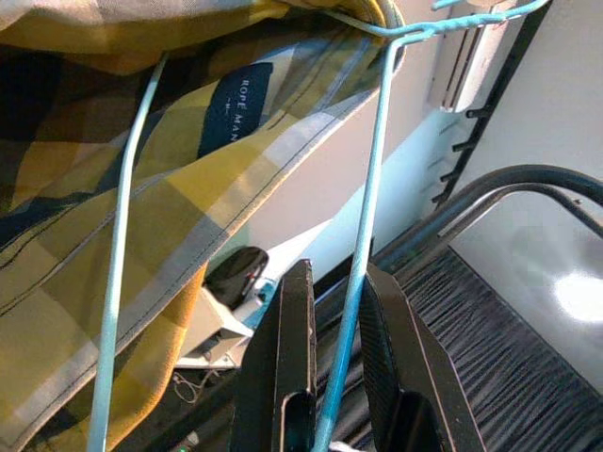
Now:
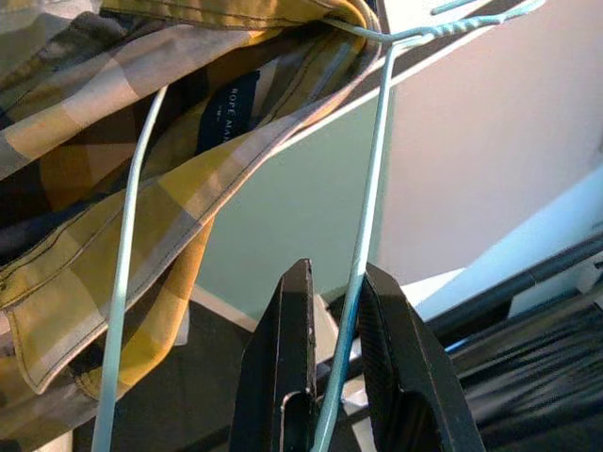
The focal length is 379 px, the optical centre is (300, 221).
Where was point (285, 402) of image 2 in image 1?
on the gripper
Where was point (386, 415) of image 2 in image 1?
on the gripper
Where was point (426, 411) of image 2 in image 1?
on the gripper
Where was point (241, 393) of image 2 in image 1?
on the gripper
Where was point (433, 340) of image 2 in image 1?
on the gripper
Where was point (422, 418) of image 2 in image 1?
on the gripper
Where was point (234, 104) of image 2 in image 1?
moved
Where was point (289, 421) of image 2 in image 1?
on the gripper
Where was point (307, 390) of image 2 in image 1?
on the gripper
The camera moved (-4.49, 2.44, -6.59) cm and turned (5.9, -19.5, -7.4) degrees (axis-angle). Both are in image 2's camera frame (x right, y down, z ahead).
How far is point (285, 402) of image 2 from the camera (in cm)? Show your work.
Match in image 1: it moves with the camera, so can't triangulate
Depth by eye ~ 6.6 cm
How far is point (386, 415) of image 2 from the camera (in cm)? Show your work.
Match in image 1: it moves with the camera, so can't triangulate
Depth by eye ~ 7.0 cm
